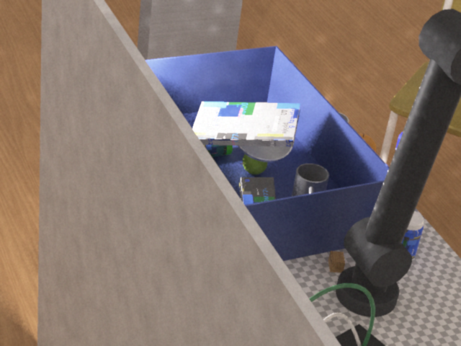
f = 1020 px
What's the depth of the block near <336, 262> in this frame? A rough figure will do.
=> around 2.1 m
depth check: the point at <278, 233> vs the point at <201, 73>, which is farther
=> the point at <201, 73>
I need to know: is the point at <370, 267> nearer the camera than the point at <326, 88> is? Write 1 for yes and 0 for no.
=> 1
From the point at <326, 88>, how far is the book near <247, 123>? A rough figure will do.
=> around 2.2 m
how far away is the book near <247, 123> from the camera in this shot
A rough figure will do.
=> around 2.3 m
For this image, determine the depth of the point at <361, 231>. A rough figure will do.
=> around 2.0 m
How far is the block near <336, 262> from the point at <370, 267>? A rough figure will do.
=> around 0.2 m
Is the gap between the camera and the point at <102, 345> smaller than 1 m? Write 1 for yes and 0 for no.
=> 0
